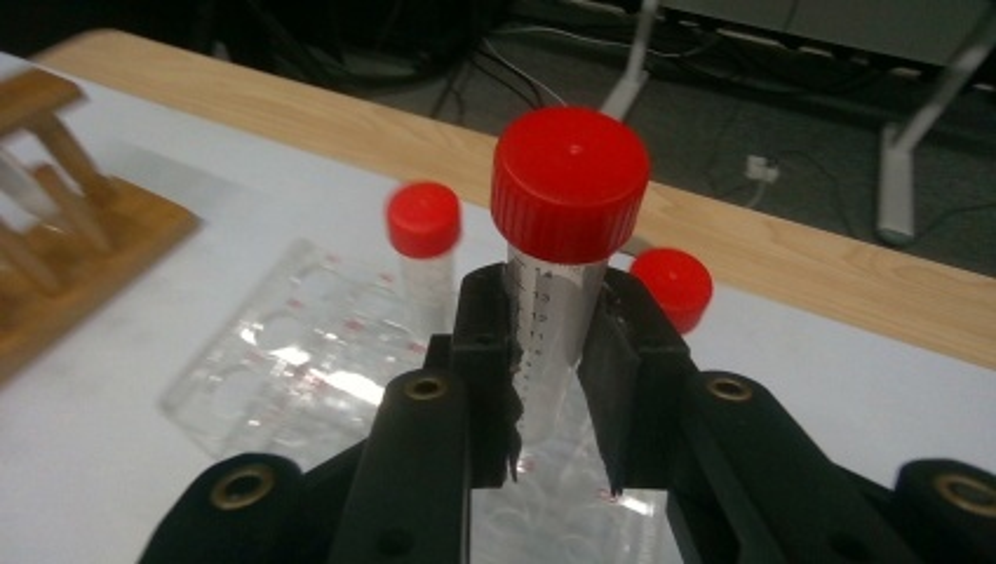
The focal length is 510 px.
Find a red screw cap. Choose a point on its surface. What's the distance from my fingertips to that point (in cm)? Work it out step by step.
Where the fingertips would meet: pixel (537, 310), depth ~ 11.2 cm
Red screw cap: pixel (673, 273), depth ~ 12.4 cm
Forward = object depth - fingertip depth = 12.4 - 11.2 = 1.2 cm
Right of the fingertips ~ 3.4 cm
Down from the fingertips ~ -0.8 cm
Total distance = sqrt(forward**2 + right**2 + down**2) = sqrt(1.2**2 + 3.4**2 + (-0.8)**2) = 3.7 cm
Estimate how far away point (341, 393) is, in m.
0.166
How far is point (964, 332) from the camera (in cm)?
29.5
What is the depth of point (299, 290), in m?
0.190
